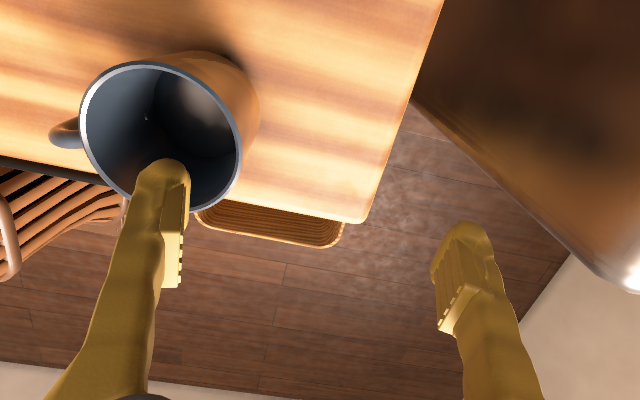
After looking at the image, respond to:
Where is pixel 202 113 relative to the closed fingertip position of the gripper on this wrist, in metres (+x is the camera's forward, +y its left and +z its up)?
(0.115, 0.088, 0.073)

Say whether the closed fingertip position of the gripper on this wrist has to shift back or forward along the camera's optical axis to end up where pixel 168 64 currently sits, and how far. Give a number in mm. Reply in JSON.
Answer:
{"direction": "forward", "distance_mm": 25}

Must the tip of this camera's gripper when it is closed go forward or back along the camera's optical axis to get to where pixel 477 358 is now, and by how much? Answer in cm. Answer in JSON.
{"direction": "back", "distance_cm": 4.7}

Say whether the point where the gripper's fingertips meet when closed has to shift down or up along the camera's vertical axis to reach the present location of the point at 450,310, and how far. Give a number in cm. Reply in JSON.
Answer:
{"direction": "down", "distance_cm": 2.7}

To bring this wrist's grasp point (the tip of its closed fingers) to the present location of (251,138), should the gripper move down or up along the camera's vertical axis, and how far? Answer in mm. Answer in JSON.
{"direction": "up", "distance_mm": 48}

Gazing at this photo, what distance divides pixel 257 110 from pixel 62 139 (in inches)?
4.58

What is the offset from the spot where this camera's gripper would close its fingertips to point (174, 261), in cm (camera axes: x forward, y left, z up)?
(-3.9, 4.2, -0.9)

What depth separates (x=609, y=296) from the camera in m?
1.209

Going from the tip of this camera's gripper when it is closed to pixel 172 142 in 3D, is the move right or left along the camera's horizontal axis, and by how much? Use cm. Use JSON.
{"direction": "left", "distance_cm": 11.5}

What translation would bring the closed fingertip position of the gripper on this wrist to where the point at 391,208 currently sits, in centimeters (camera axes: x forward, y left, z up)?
(114.9, -27.5, -2.4)

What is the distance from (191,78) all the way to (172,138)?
111mm

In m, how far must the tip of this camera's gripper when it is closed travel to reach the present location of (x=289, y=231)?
0.875

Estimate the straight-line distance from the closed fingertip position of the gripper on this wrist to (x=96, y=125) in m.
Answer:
0.142

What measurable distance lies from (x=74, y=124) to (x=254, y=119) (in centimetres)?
11.1

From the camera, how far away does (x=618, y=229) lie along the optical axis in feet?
0.734

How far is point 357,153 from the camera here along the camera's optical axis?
10.79 inches

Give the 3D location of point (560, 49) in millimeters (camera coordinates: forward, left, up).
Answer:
(307, -221, 138)

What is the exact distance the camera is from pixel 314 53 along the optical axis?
9.35 inches

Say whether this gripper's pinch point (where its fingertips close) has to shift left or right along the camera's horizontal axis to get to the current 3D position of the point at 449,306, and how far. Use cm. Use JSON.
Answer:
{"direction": "right", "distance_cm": 4.2}

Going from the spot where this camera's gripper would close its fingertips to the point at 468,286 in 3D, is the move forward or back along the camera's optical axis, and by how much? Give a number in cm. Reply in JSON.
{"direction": "back", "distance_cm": 3.3}
